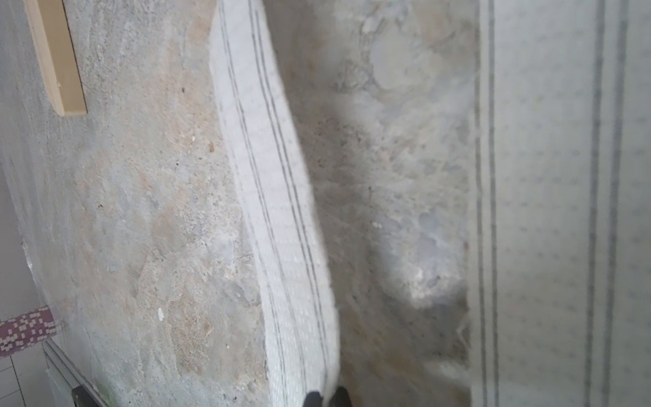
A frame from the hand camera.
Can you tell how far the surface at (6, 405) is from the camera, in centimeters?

54.1 centimeters

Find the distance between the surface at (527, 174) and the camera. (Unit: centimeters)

6.7 centimeters

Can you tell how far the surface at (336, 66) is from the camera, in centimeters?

8.9 centimeters

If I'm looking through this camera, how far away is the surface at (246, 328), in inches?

5.8 inches

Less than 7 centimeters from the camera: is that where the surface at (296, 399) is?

nope

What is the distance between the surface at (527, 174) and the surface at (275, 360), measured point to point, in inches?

4.0 inches

